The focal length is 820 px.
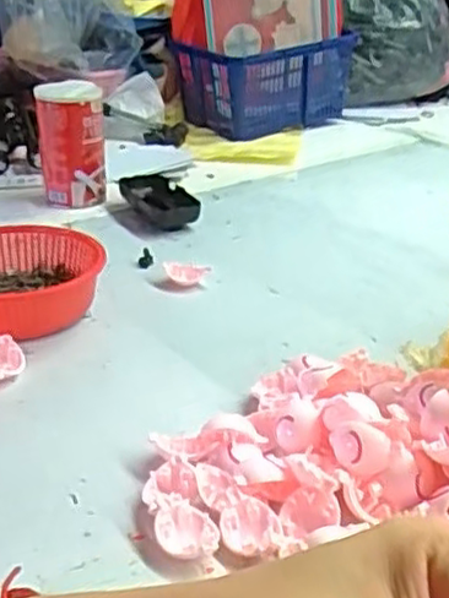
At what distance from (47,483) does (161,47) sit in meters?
0.754

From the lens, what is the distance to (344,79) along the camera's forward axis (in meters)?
1.132

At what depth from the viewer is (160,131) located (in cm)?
105.9

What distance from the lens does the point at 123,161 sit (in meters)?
1.050

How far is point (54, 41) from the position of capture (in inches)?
41.97

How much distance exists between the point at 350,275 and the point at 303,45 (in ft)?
1.520

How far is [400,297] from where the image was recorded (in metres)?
0.676

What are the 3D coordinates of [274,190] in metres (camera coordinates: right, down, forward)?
(0.055, -0.120, 0.910)

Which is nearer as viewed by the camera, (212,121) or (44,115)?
(44,115)

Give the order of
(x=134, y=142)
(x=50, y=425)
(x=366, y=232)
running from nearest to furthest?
(x=50, y=425) → (x=366, y=232) → (x=134, y=142)

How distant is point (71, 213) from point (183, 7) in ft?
1.319

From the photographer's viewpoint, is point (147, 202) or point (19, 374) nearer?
point (19, 374)

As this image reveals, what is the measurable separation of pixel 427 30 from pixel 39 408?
0.900 meters

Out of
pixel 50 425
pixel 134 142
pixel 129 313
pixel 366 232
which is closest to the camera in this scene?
pixel 50 425

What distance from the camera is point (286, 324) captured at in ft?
2.036

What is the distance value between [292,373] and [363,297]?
0.166 m

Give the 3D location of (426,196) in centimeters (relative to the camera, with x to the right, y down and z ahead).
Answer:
(22.2, -11.2, 90.3)

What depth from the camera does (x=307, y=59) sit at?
3.506 feet

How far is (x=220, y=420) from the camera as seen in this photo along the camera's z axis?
462 mm

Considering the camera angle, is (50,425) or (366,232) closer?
(50,425)

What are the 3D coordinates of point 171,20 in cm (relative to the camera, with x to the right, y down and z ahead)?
(-7.0, -36.5, 109.0)

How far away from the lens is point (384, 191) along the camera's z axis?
914 millimetres

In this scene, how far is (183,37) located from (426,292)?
59.9 cm
